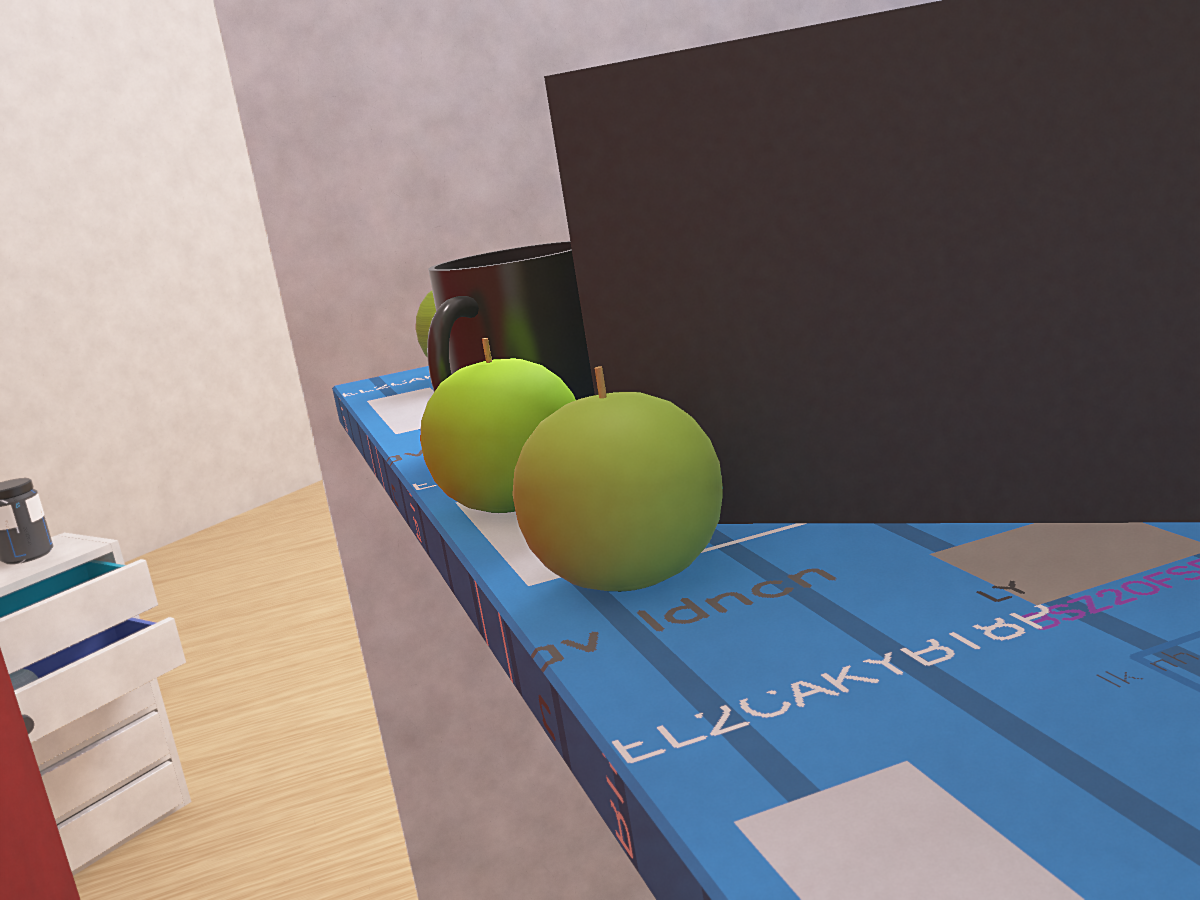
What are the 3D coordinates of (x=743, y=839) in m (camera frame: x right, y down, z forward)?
(0.030, 0.082, 0.241)

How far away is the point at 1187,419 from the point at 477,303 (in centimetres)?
31.6

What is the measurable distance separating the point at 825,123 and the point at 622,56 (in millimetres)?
790

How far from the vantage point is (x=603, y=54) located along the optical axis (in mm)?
1104

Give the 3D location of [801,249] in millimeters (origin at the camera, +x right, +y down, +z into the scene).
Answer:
(68, -68, 388)

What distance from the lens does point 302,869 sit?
1.618 m

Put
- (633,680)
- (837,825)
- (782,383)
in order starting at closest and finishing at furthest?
(837,825) → (633,680) → (782,383)

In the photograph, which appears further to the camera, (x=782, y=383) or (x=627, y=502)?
(x=782, y=383)

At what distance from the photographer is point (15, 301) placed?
9.588 feet

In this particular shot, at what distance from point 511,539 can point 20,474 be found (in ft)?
9.486

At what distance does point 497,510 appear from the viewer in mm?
473

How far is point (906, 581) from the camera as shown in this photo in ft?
1.164

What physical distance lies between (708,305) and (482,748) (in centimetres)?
89.7

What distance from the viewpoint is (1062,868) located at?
217 mm

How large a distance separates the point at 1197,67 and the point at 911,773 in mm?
220

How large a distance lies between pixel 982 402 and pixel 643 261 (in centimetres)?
12.7

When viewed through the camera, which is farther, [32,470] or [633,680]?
[32,470]

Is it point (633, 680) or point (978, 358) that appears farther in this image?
point (978, 358)

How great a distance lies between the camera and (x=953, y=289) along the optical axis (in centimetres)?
37.2

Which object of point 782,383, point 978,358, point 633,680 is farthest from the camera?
point 782,383

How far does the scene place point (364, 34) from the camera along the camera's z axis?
40.54 inches

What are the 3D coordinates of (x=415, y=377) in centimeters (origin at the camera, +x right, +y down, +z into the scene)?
(-13.5, -5.3, 83.8)

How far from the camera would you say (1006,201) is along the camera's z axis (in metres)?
0.358
